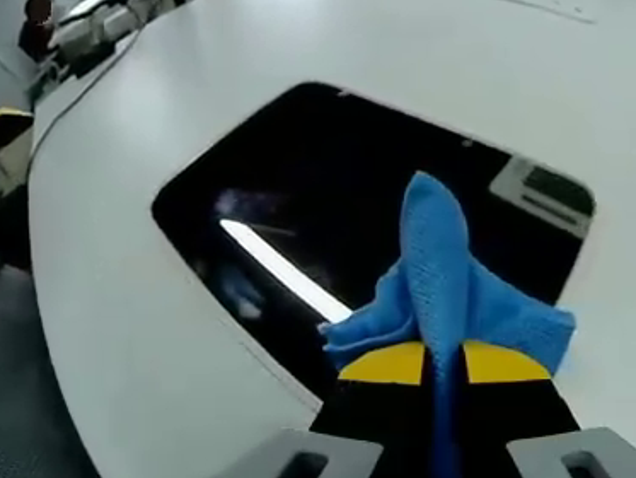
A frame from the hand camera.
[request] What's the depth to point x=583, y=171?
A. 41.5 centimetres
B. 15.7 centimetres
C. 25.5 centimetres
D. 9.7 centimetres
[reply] B. 15.7 centimetres
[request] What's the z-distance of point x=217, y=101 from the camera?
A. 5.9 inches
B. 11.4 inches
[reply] B. 11.4 inches
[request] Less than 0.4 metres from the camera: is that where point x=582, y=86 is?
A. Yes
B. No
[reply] A. Yes
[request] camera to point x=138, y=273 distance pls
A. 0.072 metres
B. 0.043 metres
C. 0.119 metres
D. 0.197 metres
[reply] D. 0.197 metres
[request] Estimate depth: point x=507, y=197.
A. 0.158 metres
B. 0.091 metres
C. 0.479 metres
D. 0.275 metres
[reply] A. 0.158 metres
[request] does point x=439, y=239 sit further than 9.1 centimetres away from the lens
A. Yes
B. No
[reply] A. Yes
